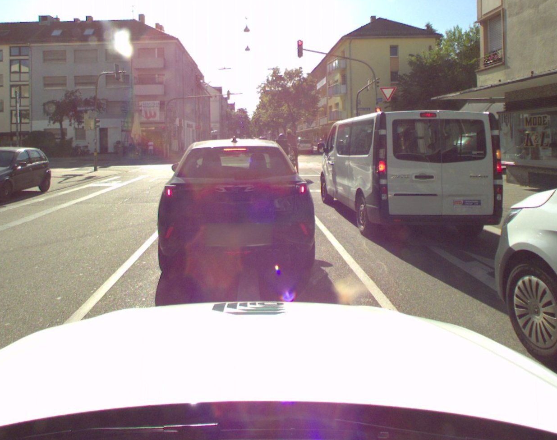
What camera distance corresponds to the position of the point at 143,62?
140 ft

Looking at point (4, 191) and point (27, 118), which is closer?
point (4, 191)

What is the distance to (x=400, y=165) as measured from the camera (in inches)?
253

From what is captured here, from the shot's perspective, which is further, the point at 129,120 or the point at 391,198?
the point at 129,120

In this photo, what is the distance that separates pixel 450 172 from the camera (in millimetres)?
6475

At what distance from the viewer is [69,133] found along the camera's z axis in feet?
147

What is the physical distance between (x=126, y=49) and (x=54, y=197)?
37.4 m

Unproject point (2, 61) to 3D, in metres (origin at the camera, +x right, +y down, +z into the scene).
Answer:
(-29.97, -16.63, 42.93)

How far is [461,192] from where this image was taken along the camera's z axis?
6.51 m

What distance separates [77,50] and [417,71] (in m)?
34.9

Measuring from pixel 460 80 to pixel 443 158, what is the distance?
118ft

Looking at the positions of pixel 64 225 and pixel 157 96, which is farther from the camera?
pixel 157 96

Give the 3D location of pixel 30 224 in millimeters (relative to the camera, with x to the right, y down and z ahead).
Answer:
(-4762, 84, 8150)

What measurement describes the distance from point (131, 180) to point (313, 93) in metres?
45.4

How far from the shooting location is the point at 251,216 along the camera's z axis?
4628 millimetres

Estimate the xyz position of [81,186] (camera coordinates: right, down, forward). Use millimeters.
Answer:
(-6954, -1131, 14889)

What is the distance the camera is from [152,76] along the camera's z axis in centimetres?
4443

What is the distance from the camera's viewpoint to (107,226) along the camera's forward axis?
7.84 meters

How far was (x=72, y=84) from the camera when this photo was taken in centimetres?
4376

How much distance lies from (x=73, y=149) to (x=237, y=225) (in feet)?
138

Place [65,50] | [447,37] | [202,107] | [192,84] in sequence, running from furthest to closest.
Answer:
[202,107], [192,84], [447,37], [65,50]

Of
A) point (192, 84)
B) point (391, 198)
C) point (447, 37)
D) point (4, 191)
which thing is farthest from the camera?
point (192, 84)

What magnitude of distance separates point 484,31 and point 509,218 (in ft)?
46.4
